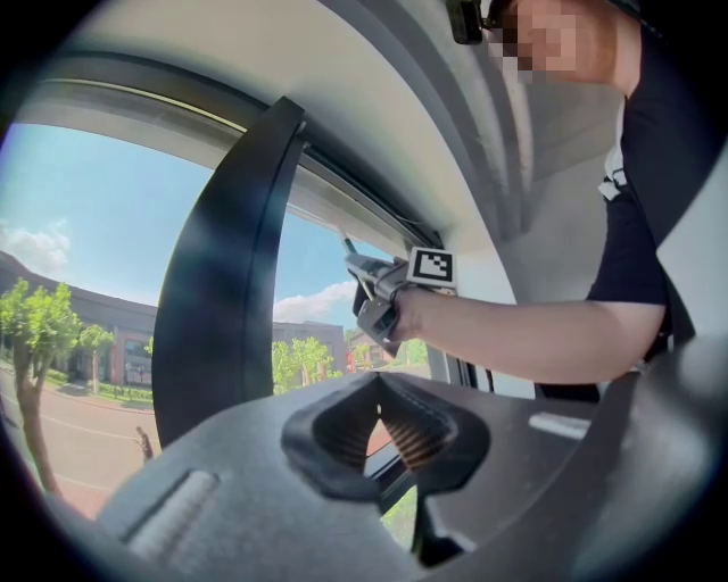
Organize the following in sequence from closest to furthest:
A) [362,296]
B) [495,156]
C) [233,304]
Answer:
1. [233,304]
2. [362,296]
3. [495,156]

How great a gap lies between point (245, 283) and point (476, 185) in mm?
1223

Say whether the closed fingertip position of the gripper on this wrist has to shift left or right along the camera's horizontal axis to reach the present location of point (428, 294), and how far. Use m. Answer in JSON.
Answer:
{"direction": "right", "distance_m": 0.060}

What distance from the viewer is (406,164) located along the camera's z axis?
542mm

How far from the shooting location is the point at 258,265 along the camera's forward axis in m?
0.192

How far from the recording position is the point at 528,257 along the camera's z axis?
4.164 feet

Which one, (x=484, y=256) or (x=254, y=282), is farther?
(x=484, y=256)

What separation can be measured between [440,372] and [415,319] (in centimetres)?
69.5

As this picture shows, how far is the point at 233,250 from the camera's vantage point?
0.161m

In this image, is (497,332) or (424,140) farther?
(424,140)

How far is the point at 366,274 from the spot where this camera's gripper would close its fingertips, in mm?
169

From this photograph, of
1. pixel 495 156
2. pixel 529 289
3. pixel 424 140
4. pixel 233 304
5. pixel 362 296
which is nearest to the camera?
pixel 233 304

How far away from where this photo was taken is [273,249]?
0.218 meters

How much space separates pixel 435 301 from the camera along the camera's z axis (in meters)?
0.197

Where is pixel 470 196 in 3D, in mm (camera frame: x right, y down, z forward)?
(461, -439, 692)

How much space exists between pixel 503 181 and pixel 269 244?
1.274 m

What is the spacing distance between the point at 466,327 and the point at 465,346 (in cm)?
2.1

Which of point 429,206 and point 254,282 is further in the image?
point 429,206

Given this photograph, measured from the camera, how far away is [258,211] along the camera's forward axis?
0.659 ft

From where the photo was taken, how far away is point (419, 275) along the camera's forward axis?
0.213 metres

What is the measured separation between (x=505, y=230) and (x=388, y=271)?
164.7 cm

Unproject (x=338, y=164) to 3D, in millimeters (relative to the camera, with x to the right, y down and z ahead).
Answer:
(-95, -349, 416)

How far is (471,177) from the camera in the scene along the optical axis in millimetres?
819

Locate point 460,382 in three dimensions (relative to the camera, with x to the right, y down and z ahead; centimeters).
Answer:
(39.4, 42.2, 67.3)

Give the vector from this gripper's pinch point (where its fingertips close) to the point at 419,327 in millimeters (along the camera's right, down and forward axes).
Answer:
(49, -6, 92)

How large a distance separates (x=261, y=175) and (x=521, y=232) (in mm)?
1957
